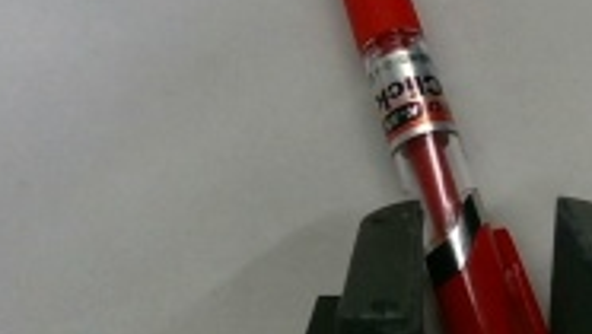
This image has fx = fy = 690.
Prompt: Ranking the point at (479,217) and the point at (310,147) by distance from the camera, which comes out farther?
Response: the point at (310,147)

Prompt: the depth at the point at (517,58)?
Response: 12.6 centimetres

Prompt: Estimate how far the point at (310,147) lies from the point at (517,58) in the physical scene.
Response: 4.2 centimetres

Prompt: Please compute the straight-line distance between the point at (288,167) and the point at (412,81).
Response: 2.7 centimetres

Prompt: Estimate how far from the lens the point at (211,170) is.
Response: 12.6 centimetres

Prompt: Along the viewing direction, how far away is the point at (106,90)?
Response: 13.6 centimetres

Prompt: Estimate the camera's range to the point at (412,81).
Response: 11.5 centimetres

